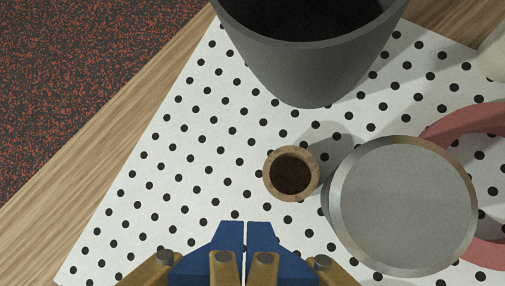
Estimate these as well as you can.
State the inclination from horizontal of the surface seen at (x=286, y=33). 0 degrees.
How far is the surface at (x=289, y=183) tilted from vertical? 90 degrees.
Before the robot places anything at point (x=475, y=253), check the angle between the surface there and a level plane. 0 degrees.
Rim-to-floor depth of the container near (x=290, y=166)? 0.033 m.
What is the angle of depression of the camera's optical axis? 77 degrees.
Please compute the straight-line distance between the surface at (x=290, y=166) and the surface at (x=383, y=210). 0.138 m.
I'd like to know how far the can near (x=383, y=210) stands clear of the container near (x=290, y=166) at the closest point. 0.004 m.
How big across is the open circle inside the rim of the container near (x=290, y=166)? 0.029 m.
